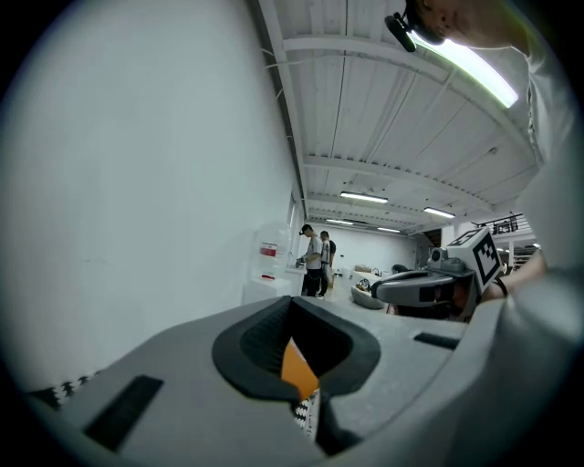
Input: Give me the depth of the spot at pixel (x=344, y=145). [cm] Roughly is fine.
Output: 212cm
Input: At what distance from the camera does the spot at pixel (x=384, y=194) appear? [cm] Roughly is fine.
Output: 356cm
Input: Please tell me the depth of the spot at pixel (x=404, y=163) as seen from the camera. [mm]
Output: 2096mm
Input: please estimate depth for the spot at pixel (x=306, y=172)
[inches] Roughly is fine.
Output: 130in
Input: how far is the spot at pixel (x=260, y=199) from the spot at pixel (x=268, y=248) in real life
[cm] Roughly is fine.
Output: 54cm
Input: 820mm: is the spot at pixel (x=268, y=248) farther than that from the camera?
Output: Yes
